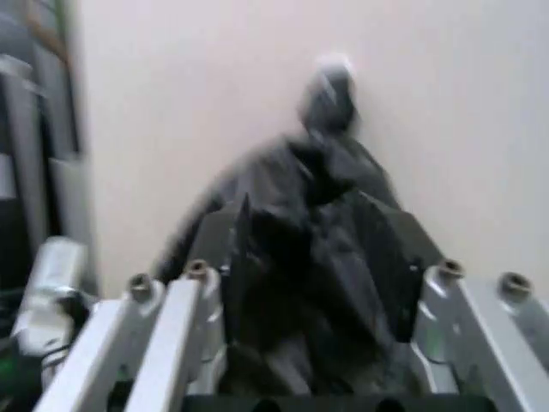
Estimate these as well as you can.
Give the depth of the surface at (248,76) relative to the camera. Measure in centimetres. 45.9 cm
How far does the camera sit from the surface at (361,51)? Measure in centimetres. 38.5 cm
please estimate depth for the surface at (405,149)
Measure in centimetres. 38.3 cm
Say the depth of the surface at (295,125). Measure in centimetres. 44.0 cm
